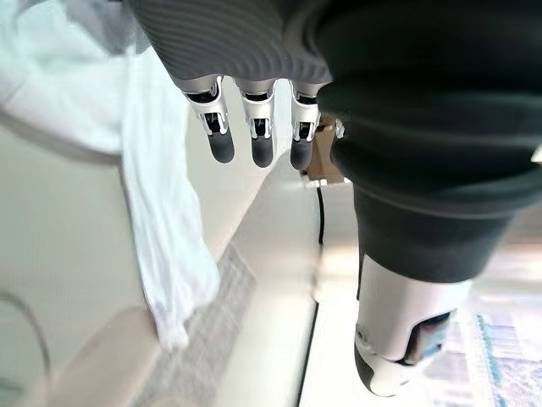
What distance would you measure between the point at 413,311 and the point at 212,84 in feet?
0.328

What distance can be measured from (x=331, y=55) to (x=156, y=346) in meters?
0.352

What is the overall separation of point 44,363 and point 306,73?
30.4cm

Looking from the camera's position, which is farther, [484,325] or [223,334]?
[484,325]

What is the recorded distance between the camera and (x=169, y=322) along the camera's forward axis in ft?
0.994

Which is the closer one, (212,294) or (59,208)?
(59,208)

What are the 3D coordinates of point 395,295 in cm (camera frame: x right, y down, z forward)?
(3.7, 2.4, 8.2)

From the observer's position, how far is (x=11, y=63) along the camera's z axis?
153 millimetres

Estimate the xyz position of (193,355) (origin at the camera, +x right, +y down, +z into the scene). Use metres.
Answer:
(-0.284, 0.470, 0.900)

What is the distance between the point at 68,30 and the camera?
0.583 ft

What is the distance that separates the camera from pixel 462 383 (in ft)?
5.204

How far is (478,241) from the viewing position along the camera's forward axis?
0.062 metres

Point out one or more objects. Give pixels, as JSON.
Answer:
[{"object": "white garment", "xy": [162, 212]}]

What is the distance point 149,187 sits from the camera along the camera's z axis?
0.799 ft

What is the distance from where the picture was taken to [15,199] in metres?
0.180

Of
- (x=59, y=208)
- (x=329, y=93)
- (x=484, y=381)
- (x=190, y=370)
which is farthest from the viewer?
(x=484, y=381)

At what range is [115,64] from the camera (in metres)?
0.205

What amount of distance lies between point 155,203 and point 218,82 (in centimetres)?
18.7
